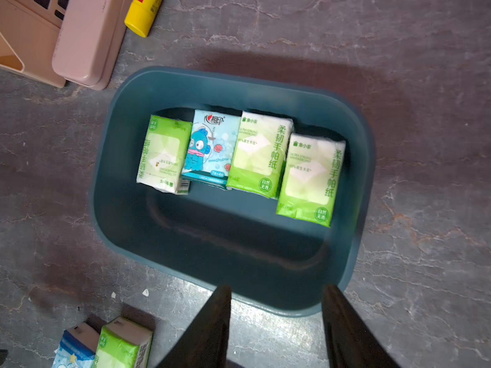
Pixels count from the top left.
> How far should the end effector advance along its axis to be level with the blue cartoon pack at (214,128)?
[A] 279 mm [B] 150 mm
[B] 150 mm
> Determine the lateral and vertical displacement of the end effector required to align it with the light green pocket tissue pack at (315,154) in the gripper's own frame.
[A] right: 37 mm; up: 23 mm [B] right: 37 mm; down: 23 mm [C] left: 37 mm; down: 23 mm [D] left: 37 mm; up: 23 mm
[A] right: 37 mm; up: 23 mm
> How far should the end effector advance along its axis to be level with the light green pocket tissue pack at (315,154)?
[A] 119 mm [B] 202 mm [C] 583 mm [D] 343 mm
[A] 119 mm
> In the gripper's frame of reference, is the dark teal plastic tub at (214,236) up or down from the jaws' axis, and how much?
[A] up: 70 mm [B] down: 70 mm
[B] down: 70 mm
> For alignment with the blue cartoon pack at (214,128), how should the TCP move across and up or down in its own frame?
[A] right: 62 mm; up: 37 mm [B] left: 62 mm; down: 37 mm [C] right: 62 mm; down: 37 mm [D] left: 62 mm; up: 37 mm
[D] left: 62 mm; up: 37 mm
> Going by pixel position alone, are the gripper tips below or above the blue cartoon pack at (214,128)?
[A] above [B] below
[B] below
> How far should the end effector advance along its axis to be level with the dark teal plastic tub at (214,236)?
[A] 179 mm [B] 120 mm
[B] 120 mm
